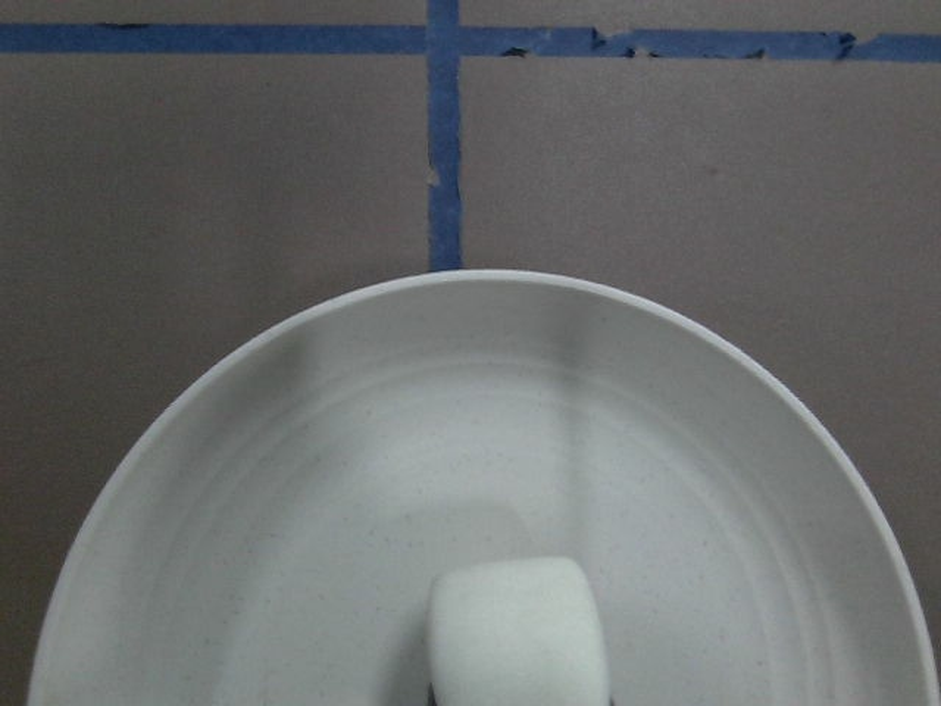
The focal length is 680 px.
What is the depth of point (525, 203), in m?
0.201
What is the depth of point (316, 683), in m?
0.171
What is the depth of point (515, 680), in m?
0.132
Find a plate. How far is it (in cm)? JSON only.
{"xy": [427, 425], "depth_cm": 18.1}
